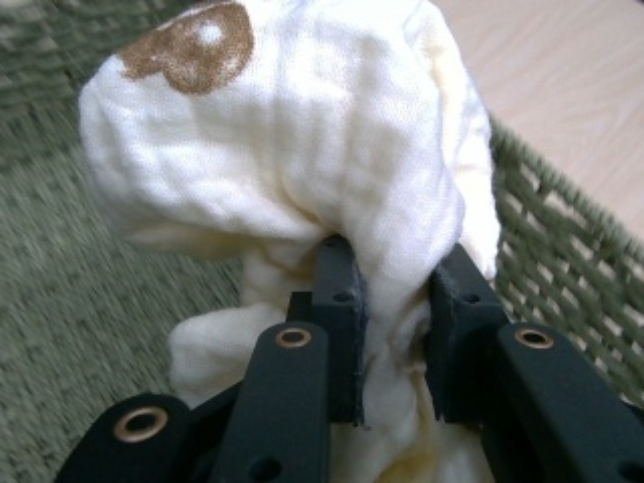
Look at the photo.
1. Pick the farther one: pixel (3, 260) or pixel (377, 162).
I think pixel (3, 260).
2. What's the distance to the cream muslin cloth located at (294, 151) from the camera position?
8.9 cm or so.
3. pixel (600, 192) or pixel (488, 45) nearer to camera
It looks like pixel (600, 192) is nearer.
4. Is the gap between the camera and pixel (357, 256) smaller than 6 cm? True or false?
false
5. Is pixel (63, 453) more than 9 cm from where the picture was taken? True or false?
true
